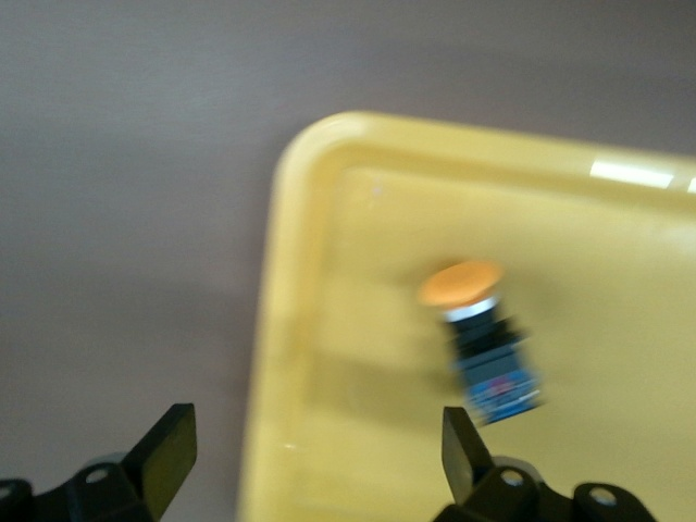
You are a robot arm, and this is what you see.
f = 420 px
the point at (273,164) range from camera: 230 millimeters.
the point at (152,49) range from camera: 222 millimeters.
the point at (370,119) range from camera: 200 millimeters.
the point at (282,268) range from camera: 219 millimeters.
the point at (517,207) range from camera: 224 millimeters.
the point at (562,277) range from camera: 230 millimeters.
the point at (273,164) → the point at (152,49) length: 87 millimeters.
